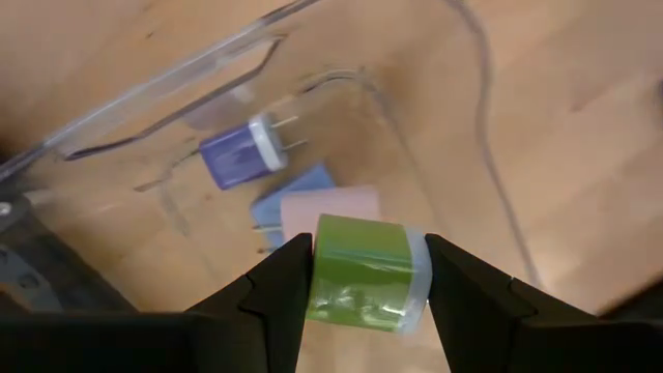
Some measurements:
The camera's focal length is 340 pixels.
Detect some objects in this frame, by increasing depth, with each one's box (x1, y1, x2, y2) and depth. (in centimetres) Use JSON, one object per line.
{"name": "blue usb charger", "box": [199, 113, 306, 190], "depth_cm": 16.4}
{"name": "clear plastic container", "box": [0, 0, 531, 311], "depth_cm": 19.2}

